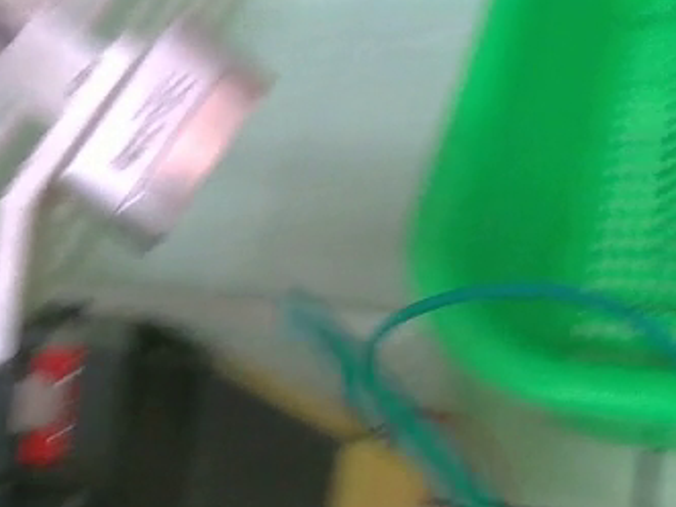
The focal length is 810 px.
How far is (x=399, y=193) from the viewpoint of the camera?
0.429 meters

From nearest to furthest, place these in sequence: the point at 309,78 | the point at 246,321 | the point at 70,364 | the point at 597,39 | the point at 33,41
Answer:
the point at 70,364 → the point at 33,41 → the point at 246,321 → the point at 597,39 → the point at 309,78

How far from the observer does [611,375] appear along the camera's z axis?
222 millimetres

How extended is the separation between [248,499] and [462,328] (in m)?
0.102

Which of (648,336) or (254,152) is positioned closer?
(648,336)

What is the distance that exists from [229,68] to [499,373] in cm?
12.0

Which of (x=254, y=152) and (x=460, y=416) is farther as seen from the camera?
(x=254, y=152)

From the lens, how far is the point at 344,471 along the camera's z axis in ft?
0.567

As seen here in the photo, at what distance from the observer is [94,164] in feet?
0.522

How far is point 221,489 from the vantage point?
165 mm

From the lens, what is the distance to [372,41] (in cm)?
52.3

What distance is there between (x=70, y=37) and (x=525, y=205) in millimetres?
206

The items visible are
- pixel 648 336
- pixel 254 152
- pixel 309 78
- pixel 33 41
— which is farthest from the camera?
pixel 309 78

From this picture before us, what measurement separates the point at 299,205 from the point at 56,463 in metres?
0.315

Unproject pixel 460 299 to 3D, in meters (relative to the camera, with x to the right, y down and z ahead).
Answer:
(0.039, 0.015, 0.256)

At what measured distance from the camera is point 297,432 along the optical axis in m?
0.169

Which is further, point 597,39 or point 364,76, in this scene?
point 364,76

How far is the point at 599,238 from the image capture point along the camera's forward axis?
1.214 feet

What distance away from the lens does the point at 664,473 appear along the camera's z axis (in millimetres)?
294

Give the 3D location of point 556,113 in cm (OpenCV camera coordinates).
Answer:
(10.0, -6.3, 37.4)

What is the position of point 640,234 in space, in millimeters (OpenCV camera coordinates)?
(137, -8, 365)

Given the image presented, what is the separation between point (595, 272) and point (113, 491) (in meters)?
0.257

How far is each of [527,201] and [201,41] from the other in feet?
0.676
